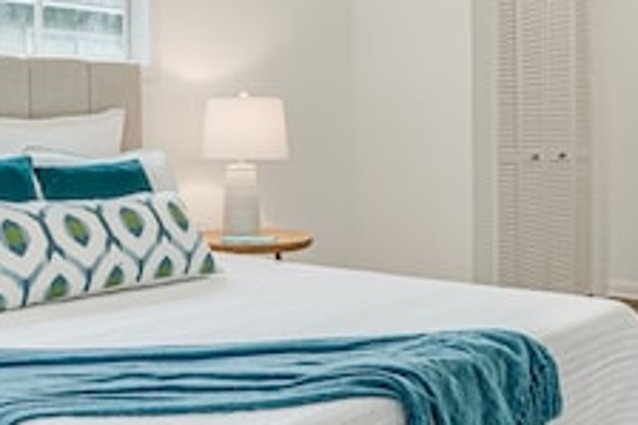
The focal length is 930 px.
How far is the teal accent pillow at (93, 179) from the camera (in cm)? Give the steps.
Edge pixels: (37, 182), (149, 175)
Actual size ≈ 34.0 cm
Size in the image = √((149 − 37)² + (182 − 175)²) = 112 px
Depth = focal length × actual size ÷ size in the image = 930 × 34.0 ÷ 112 = 282.3 cm
